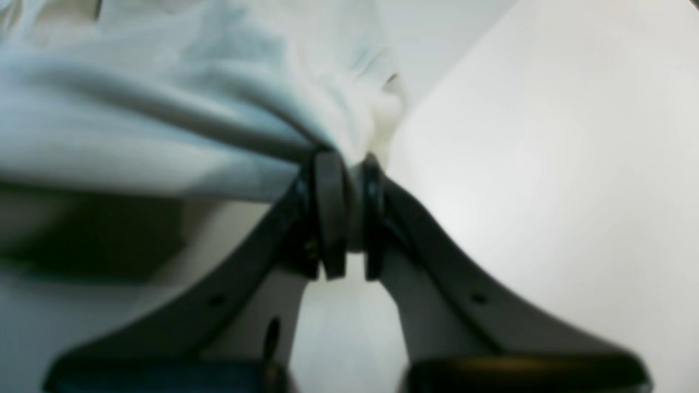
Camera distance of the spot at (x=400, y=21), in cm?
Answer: That's 25.2 centimetres.
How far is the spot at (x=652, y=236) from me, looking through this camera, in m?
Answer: Close to 0.297 metres.
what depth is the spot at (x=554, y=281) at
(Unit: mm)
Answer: I'd estimate 258 millimetres.
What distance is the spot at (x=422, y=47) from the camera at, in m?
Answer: I'd say 0.253 metres.
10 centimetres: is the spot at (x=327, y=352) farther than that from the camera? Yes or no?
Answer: Yes
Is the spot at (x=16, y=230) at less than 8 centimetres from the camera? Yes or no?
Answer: No
